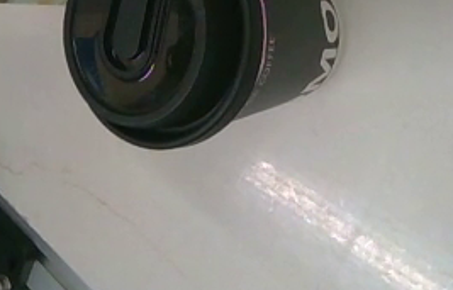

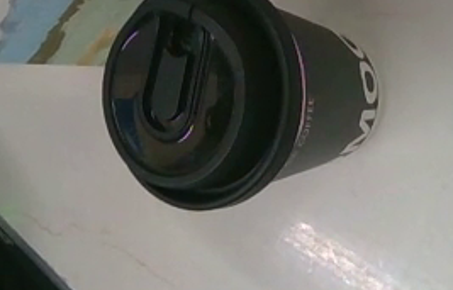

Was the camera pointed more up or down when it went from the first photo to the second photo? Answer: Up.
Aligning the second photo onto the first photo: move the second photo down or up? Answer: Up.
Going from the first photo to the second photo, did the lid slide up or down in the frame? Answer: Down.
